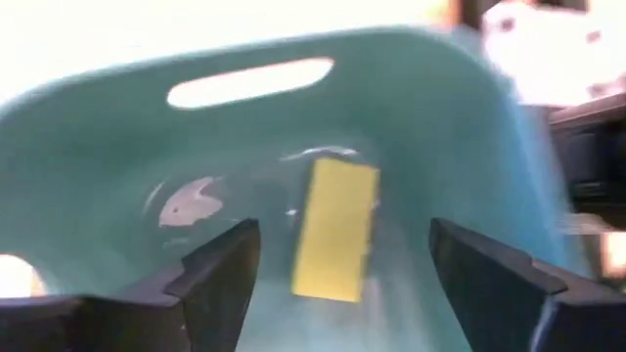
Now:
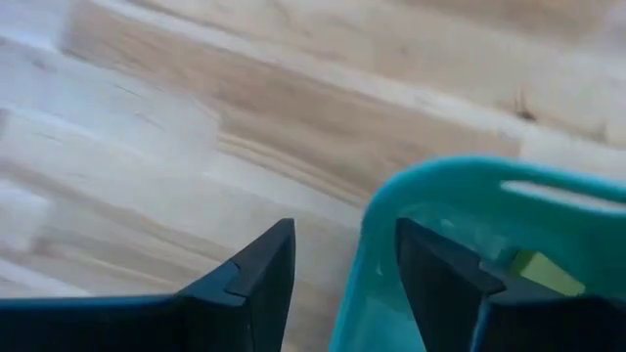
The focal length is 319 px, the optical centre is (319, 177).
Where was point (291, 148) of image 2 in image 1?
out of view
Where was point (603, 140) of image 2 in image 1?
out of view
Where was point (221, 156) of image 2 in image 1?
out of view
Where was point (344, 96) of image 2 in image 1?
out of view
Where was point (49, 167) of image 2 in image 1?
out of view
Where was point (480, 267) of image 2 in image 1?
on the gripper
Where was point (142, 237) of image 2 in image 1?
out of view
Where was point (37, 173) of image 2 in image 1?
out of view
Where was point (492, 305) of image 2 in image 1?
on the gripper
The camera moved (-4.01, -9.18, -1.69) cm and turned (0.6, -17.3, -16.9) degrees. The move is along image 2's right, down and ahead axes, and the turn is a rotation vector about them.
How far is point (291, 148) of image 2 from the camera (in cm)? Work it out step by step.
In image 1: out of view, so can't triangulate
Estimated depth ≈ 18.8 cm
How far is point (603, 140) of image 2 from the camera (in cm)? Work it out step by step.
In image 1: out of view, so can't triangulate
Estimated depth ≈ 17.7 cm
